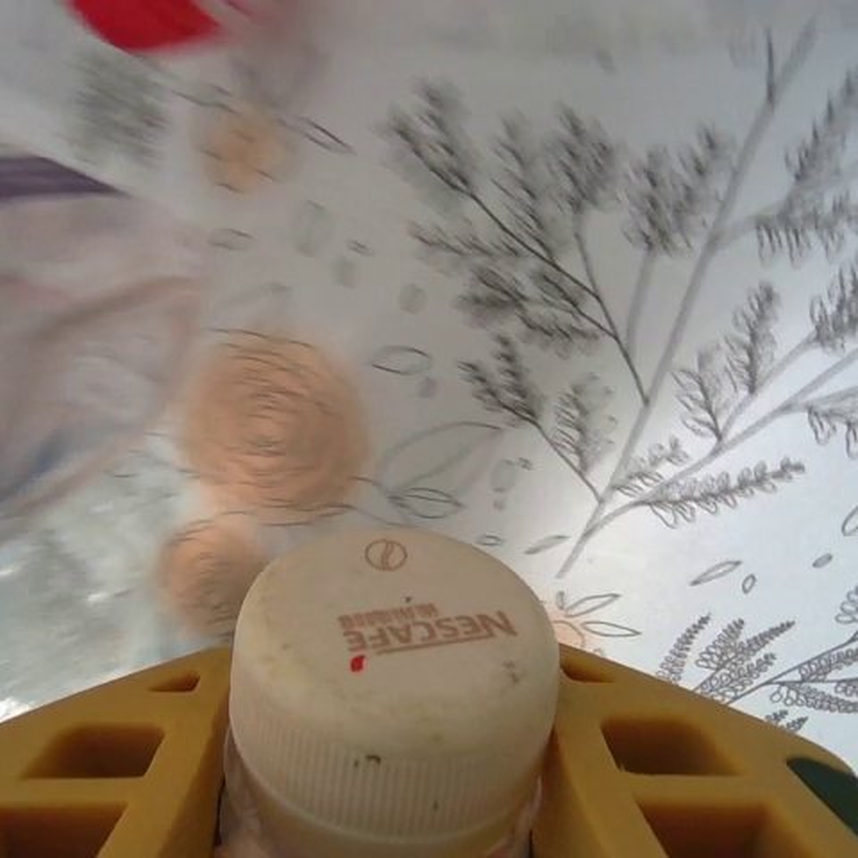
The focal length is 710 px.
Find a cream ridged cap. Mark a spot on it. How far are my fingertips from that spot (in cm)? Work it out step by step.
Where the fingertips would meet: at (378, 684), depth ≈ 9.4 cm
Cream ridged cap: at (386, 671), depth ≈ 6.3 cm
Ahead = object depth − fingertip depth = 6.3 − 9.4 = -3.1 cm
Right of the fingertips ≈ 0.1 cm
Down from the fingertips ≈ -1.2 cm
Distance = √(ahead² + right² + down²) = √((-3.1)² + 0.1² + (-1.2)²) = 3.3 cm
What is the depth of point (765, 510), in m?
0.123
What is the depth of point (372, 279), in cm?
12.3
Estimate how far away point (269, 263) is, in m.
0.126
